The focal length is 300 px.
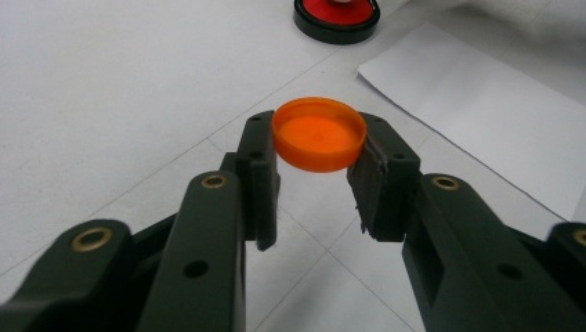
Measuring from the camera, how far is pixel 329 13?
0.227 meters

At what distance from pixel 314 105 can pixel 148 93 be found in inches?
4.95

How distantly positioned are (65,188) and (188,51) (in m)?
0.118

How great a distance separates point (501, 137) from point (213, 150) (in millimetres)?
178

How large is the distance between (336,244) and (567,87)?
0.222m

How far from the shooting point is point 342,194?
15.8cm

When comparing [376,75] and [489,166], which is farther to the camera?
[376,75]

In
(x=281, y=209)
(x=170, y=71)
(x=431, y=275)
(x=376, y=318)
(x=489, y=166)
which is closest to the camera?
(x=431, y=275)

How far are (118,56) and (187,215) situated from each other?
18.6 centimetres

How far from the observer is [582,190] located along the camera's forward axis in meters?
0.171

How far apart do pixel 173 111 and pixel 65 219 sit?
79 millimetres

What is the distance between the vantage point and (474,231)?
0.203 ft

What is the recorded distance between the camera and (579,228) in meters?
0.064

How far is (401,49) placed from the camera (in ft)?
0.753

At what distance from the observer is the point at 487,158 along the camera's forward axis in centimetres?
17.8

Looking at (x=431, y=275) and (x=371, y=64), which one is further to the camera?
(x=371, y=64)

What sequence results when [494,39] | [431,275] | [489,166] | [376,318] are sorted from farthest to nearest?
[494,39] → [489,166] → [376,318] → [431,275]

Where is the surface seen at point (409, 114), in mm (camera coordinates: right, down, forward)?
(76, -33, 193)

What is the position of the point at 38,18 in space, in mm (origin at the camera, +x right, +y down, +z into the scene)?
(-184, -106, 215)

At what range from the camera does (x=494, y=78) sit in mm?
220

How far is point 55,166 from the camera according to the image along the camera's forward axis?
15.2cm

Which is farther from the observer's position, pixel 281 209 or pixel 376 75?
pixel 376 75

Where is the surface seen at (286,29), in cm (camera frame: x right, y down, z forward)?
(-0.4, -10.6, 23.2)
